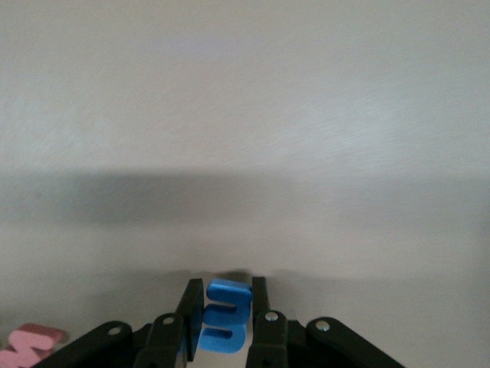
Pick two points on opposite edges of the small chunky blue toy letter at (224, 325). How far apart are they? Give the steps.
Real span ≈ 3.5 cm
Opposite edges: (220, 352), (232, 281)
Span in the image = √((232 - 220)² + (352 - 281)²) = 72 px
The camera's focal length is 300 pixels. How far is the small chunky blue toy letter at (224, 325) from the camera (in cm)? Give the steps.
Distance = focal length · real span / span in the image = 300 · 3.5 / 72 = 14.6 cm
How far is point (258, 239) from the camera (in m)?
0.171
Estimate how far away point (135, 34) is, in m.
0.164
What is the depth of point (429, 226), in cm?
17.0
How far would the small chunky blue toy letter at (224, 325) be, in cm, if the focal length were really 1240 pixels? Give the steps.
Distance = focal length · real span / span in the image = 1240 · 3.5 / 72 = 60.3 cm
